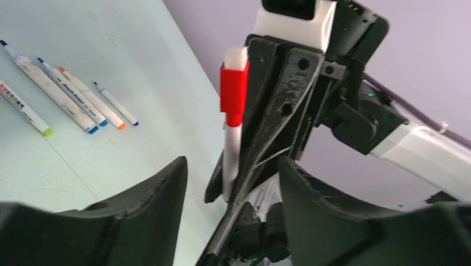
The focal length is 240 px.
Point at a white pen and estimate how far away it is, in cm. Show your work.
Pixel: (103, 91)
Opposite edges: (94, 82), (137, 124)
Apparent size = sqrt((137 - 94)**2 + (124 - 82)**2) = 60 px
Physical size ~ 8.7 cm
Distance = focal length * physical size / apparent size = 240 * 8.7 / 60 = 34.8 cm
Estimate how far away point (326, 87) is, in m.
0.182
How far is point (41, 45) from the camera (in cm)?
31.1
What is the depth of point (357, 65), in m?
0.233
